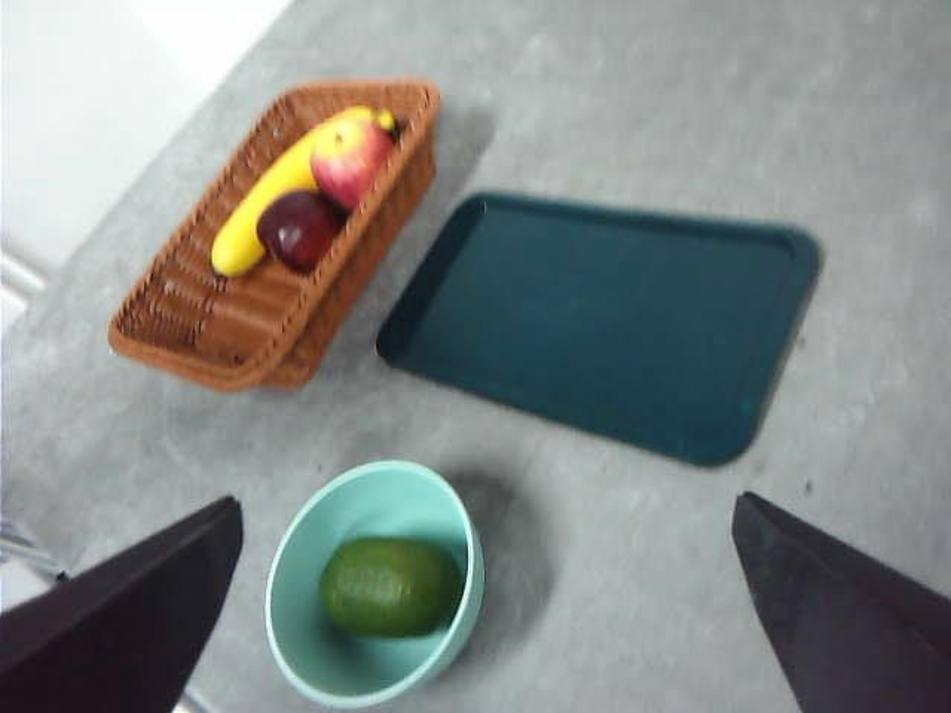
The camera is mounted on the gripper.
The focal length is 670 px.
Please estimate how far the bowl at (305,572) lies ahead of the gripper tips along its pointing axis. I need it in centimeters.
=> About 19.4 cm.
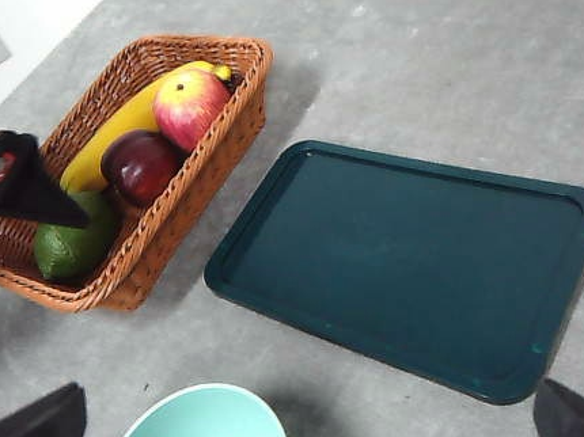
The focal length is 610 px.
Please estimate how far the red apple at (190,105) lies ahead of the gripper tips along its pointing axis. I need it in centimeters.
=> About 42.9 cm.
